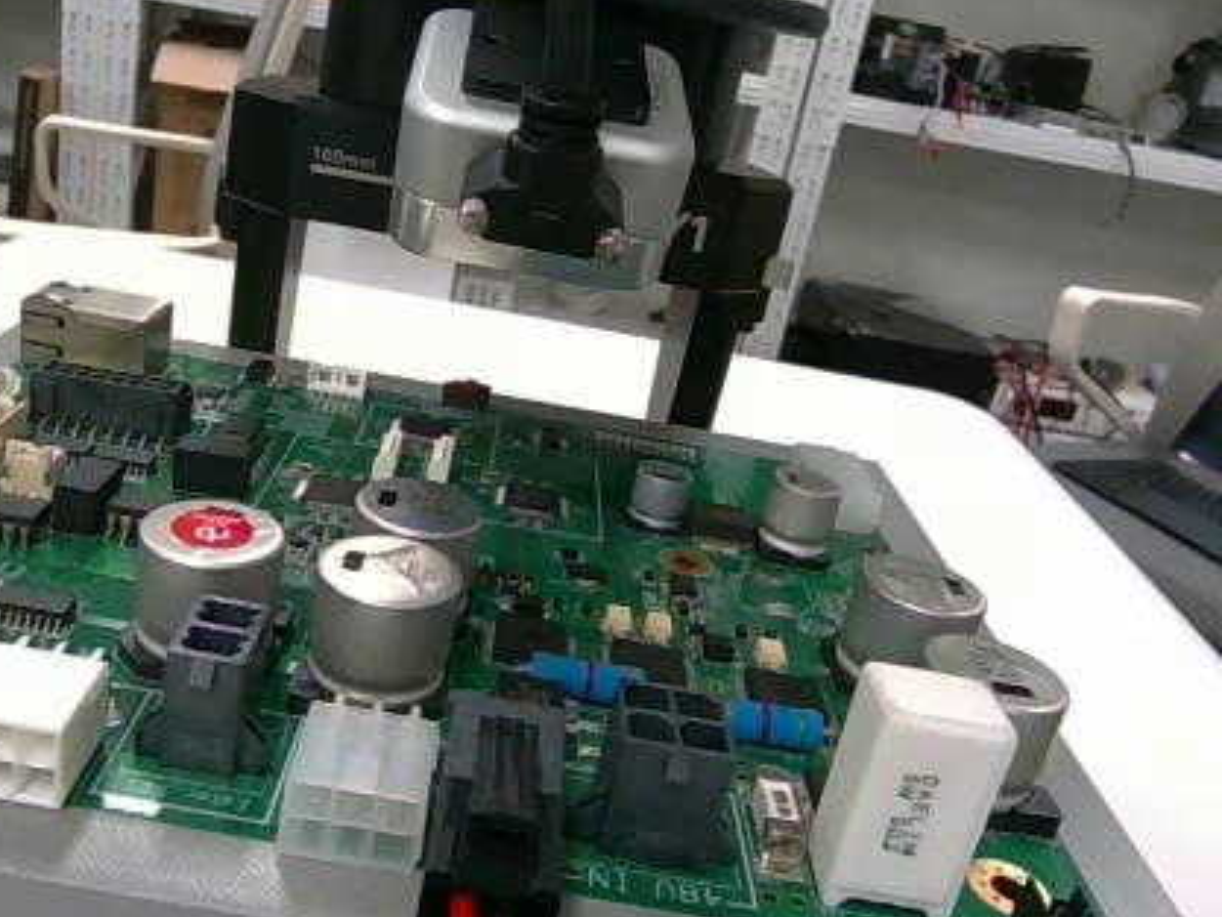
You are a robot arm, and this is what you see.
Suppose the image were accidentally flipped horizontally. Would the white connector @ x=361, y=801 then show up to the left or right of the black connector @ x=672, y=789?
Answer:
right
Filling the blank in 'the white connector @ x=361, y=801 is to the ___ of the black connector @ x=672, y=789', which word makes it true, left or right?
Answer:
left
